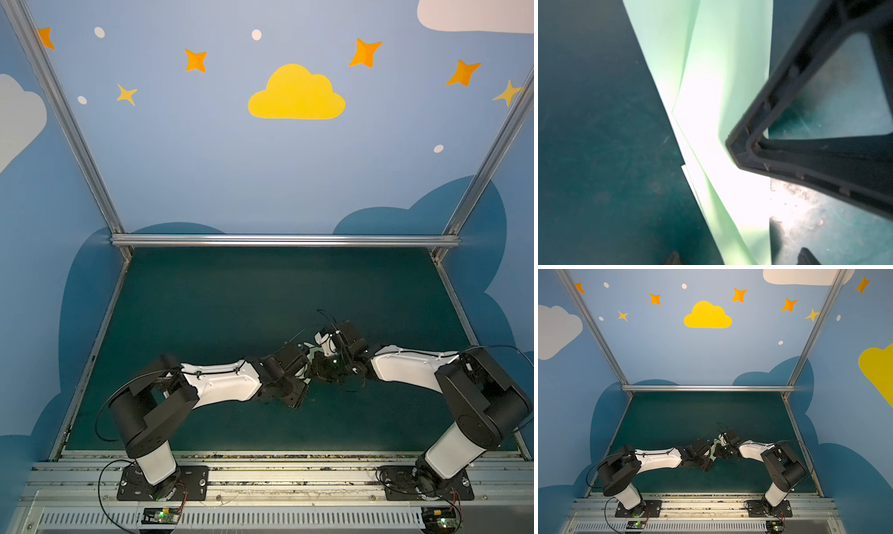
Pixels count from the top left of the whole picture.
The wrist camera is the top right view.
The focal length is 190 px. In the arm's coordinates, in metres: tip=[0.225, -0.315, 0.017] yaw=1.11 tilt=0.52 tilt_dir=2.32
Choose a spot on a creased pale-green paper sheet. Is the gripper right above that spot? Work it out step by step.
Creased pale-green paper sheet: at (723, 53)
Going straight down, the gripper lands at: (734, 241)
Gap right in the picture ≈ -0.007 m
Gap up in the picture ≈ 0.095 m
Picture right, in the arm's axes = (cos(yaw), sin(yaw)) = (cos(1.11), sin(1.11)) = (0.445, 0.896)
Picture up, in the arm's axes = (-sin(yaw), cos(yaw)) = (-0.896, 0.445)
Move = gap right × picture right + gap up × picture up = -0.007 × (0.445, 0.896) + 0.095 × (-0.896, 0.445) = (-0.088, 0.036) m
Goal = tip + move = (0.225, -0.315) + (-0.088, 0.036) = (0.137, -0.279) m
Length of the move = √((-0.088)² + 0.036²) = 0.095 m
Lined up (within 0.02 m)? 0.095 ≥ 0.02, so no
